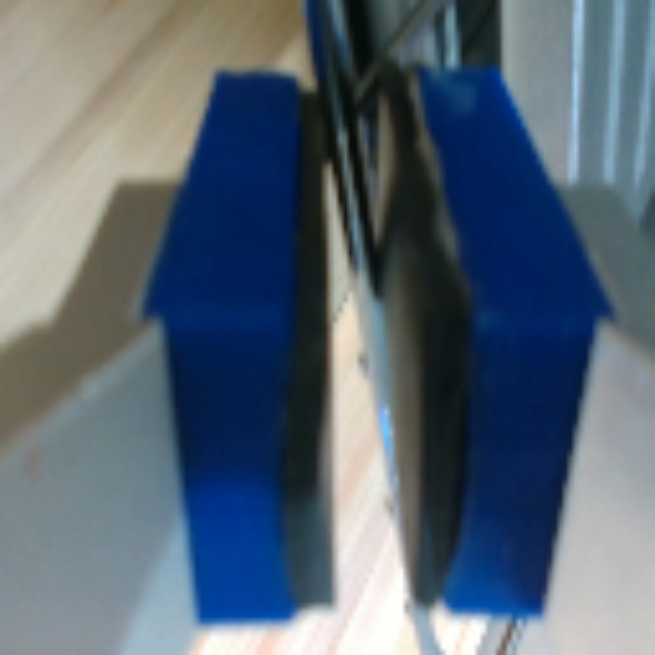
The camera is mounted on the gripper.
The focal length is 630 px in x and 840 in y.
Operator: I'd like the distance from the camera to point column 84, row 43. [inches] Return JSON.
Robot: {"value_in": 5.7}
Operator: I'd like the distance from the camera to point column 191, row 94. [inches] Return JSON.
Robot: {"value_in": 6.7}
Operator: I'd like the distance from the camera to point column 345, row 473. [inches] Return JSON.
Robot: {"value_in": 11.5}
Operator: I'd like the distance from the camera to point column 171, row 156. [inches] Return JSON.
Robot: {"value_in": 6.6}
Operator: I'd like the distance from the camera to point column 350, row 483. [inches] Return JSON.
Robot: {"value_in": 11.8}
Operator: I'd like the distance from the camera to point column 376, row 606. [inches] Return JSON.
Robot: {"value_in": 14.1}
